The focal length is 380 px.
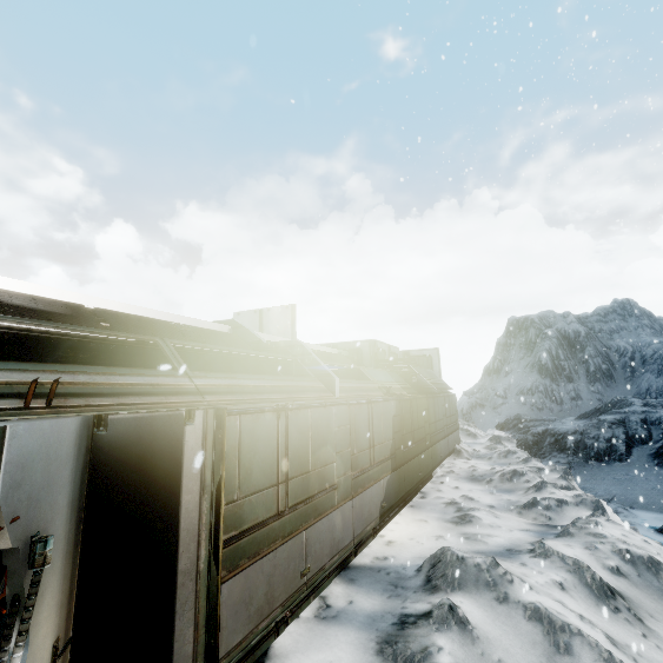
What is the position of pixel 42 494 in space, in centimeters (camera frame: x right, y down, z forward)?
(-177, 100, 237)

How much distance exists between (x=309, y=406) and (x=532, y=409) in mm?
30246

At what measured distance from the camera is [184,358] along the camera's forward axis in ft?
32.0

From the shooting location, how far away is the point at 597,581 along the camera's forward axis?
609 centimetres

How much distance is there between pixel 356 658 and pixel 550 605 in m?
2.80

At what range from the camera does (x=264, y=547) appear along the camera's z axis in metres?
4.90

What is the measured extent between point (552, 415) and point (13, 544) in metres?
34.3

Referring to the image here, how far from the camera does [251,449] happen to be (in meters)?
4.83

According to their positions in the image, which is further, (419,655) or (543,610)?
(543,610)

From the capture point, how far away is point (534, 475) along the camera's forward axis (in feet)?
42.6

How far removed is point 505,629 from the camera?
500cm

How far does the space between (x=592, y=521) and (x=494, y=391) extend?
2714 cm

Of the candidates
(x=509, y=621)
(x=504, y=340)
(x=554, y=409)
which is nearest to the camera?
(x=509, y=621)

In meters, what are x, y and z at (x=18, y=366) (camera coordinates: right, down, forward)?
(-2.65, 0.30, 3.23)

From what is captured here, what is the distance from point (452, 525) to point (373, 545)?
223cm

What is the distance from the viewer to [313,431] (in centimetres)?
629

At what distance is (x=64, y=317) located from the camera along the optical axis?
17.3 ft

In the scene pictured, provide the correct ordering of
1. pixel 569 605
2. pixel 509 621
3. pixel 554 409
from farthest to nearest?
pixel 554 409
pixel 569 605
pixel 509 621

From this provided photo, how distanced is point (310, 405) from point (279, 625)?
113 inches

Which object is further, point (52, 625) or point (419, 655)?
point (419, 655)

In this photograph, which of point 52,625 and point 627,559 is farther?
point 627,559

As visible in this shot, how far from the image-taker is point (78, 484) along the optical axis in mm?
2900

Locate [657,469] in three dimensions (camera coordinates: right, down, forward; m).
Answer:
(12.60, 5.32, 14.70)
